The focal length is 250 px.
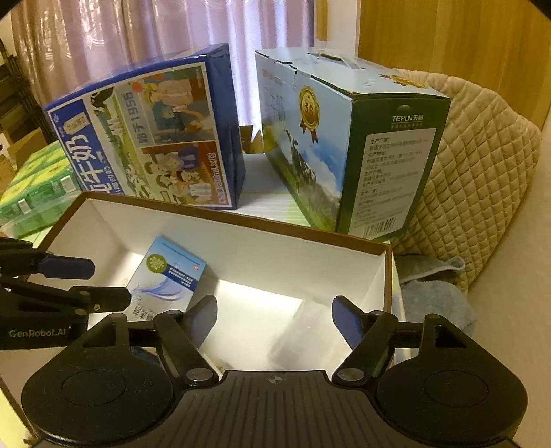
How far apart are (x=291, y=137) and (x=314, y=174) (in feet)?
0.214

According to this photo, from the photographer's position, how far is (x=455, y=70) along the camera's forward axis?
289 millimetres

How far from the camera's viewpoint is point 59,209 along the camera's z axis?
0.361m

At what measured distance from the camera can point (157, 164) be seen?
0.320 metres

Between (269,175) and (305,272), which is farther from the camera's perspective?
(269,175)

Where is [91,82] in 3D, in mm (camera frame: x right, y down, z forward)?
(-250, -212, 235)

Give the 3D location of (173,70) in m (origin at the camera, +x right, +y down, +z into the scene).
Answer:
(-0.108, -0.179, 0.216)

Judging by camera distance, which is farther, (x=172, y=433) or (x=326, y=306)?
(x=326, y=306)

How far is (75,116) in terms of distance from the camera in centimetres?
24.9

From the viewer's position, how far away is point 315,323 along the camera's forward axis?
26.1 cm

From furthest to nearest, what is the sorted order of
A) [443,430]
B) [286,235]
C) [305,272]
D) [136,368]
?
1. [305,272]
2. [286,235]
3. [136,368]
4. [443,430]

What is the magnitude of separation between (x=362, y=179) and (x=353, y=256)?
0.252ft

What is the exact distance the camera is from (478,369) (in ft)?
0.156

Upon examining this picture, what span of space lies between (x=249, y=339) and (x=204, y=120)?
0.247 m

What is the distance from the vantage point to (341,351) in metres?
0.239

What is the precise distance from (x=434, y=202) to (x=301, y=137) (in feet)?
1.053

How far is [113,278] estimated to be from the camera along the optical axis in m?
0.306
